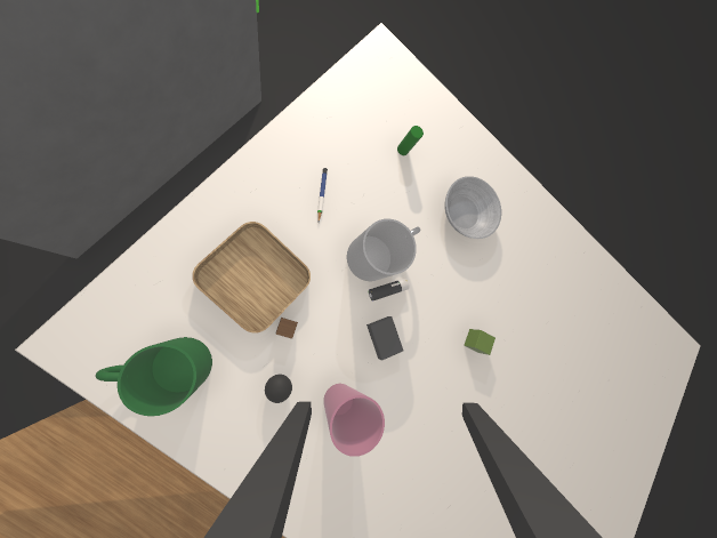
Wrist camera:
Range to the spot at pixel x=32, y=186, in centimeters? No need to be exact. About 64 centimeters
What is the depth value of the ball @ x=278, y=388, in centimeters? No need to be exact. About 42 centimeters
i need the depth for the mug @ x=383, y=250
Give it in centimeters. No need to be exact. About 53 centimeters
Kindly provide the distance between the tray @ x=251, y=276 and the cube @ x=287, y=328. Give it in centimeters. No need to be exact. About 10 centimeters
Estimate the distance between the camera and the block @ x=385, y=337. Give it in centimeters. No need to be exact. About 49 centimeters
what is distance of the cup @ x=353, y=419 to the camera
Give it in centimeters. No need to be exact. About 45 centimeters
